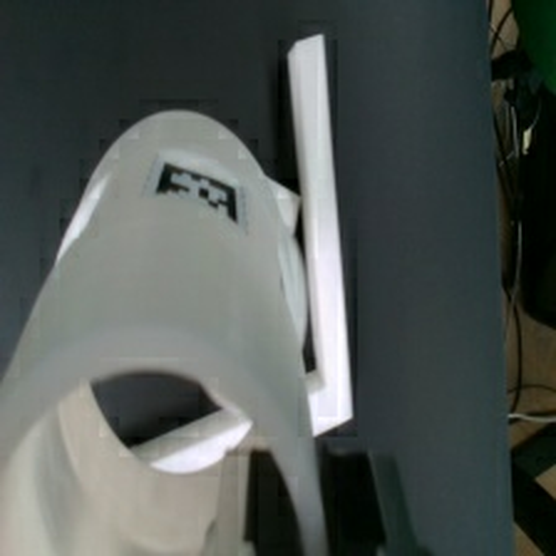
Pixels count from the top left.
Q1. How far is the spot at pixel (x=147, y=390) from where the picture was taken?
A1. 0.317 meters

Q2. How far apart, point to point, are the spot at pixel (x=403, y=179) and the spot at pixel (x=353, y=229)?
A2. 0.051 meters

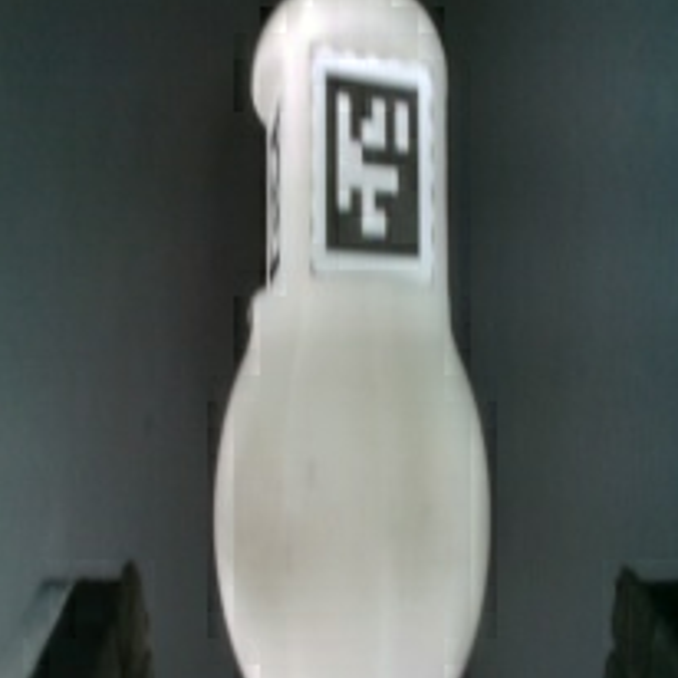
Q3. How far is the spot at pixel (x=544, y=34) from where the picture was taken?
A3. 0.146 meters

Q4. How far apart, point to point, are the spot at pixel (x=659, y=245) and the spot at pixel (x=544, y=34)?
A4. 0.048 meters

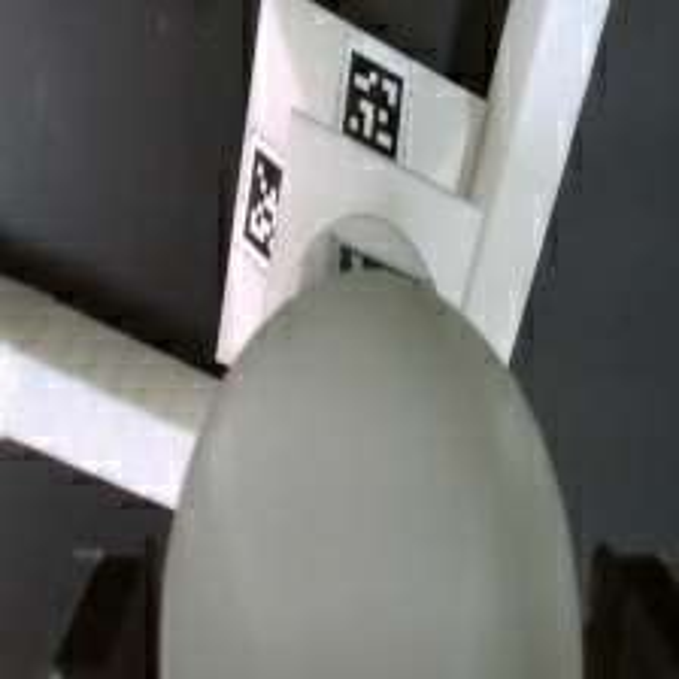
Q5. How far is the spot at pixel (x=656, y=495) from where the picture was taken?
A5. 0.237 meters

Q6. How far apart, point to point, are the spot at pixel (x=444, y=92) and the spot at pixel (x=365, y=195)?
A6. 0.065 meters

